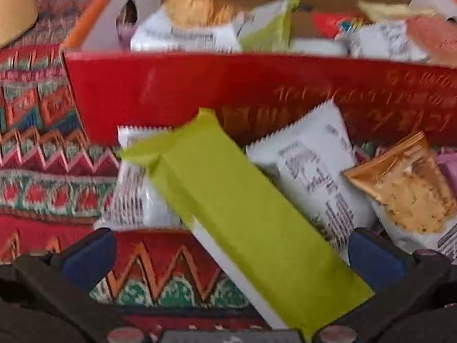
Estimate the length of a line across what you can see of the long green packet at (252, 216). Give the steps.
Real size ~ 3.6 cm
Edge pixels: (219, 247), (280, 192)
Size in pixels = sqrt((280 - 219)**2 + (247 - 192)**2) = 82 px
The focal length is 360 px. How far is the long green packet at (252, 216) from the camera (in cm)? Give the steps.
Distance = focal length * real size / size in pixels = 360 * 3.6 / 82 = 15.8 cm
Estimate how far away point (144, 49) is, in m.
0.181
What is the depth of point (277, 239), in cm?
14.6
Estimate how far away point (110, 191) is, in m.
0.198
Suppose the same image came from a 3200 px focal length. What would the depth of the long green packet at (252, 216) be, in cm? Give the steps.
Distance = focal length * real size / size in pixels = 3200 * 3.6 / 82 = 140.5 cm
